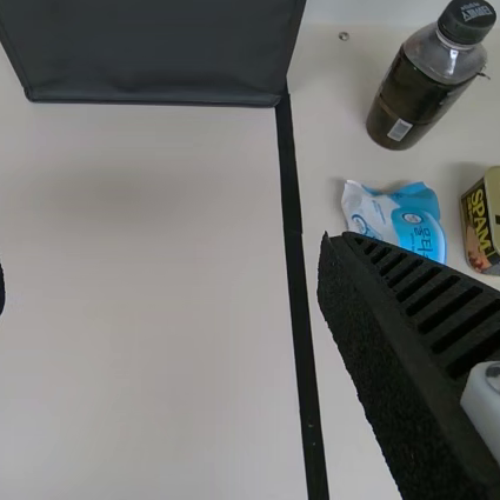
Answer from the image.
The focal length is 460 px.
<question>Does the dark bottle at (421, 84) span less than 100 mm in width? Return JSON.</question>
<answer>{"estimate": true}</answer>
<question>With respect to the picture, does the white-and-blue packet at (397, 219) head down or up to reach the dark bottle at (421, 84)? Return JSON.</question>
<answer>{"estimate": "up"}</answer>
<question>right or left: to end up in the horizontal centre of the frame, which way does the white-and-blue packet at (397, 219) move? Return JSON.</question>
<answer>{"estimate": "left"}</answer>
